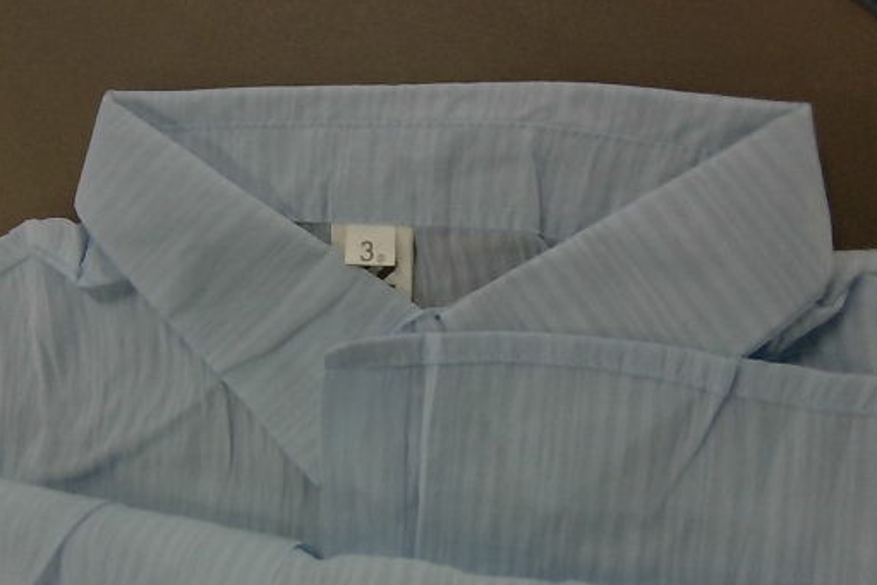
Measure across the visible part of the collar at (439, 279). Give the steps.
True span ≈ 20.1 cm
Endpoints: (134, 285), (827, 272)
Span in pixels = √((827 − 134)² + (285 − 272)²) = 693 px
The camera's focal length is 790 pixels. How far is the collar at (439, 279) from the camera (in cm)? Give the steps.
Depth = focal length × true span ÷ span in pixels = 790 × 20.1 ÷ 693 = 22.9 cm
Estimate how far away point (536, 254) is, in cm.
22.4
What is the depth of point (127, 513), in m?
0.26
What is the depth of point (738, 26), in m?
0.21
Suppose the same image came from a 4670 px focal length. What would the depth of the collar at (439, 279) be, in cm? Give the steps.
Depth = focal length × true span ÷ span in pixels = 4670 × 20.1 ÷ 693 = 135.5 cm
